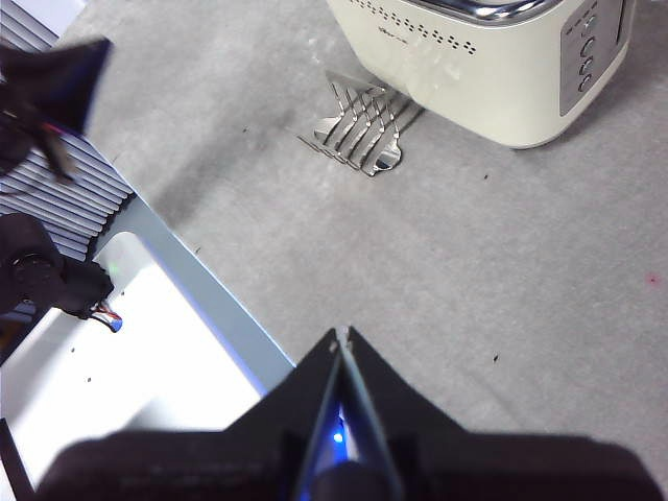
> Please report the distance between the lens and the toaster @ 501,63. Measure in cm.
31.4 centimetres
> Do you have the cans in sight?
no
